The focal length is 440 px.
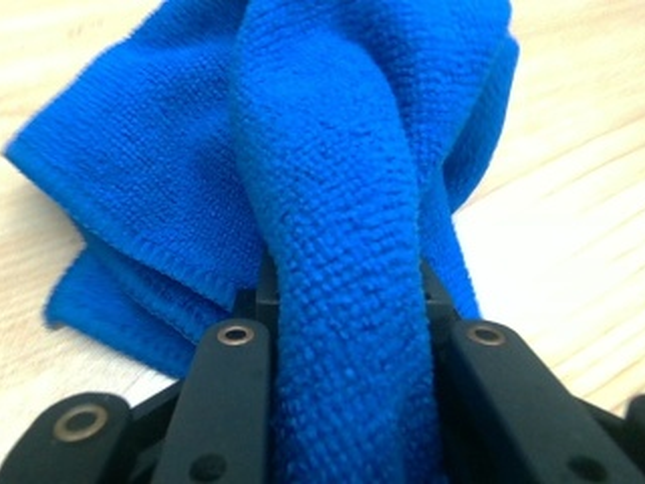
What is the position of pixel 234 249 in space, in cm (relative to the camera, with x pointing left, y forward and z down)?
(2.0, 9.7, 0.2)

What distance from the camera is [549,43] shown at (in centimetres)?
19.3

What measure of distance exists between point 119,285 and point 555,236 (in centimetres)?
13.1

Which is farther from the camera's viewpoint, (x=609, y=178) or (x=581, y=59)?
(x=581, y=59)

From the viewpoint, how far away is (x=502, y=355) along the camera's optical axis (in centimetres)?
6.9

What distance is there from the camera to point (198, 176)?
100 millimetres

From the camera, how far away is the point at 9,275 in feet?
0.379

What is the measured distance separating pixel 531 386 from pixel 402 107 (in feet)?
0.187

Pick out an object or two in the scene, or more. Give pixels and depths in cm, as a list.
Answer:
- cloth (347, 263): 7.3 cm

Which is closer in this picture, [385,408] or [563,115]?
[385,408]

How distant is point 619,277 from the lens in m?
0.141

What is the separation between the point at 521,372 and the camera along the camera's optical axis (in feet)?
0.212

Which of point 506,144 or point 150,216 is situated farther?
point 506,144

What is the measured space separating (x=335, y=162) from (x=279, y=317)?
30 millimetres

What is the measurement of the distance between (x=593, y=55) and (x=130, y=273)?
204mm

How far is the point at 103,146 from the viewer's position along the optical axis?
9.7cm

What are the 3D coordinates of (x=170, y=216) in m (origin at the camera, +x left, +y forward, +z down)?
(0.035, 0.098, -0.006)

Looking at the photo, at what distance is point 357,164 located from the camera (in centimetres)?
8.0
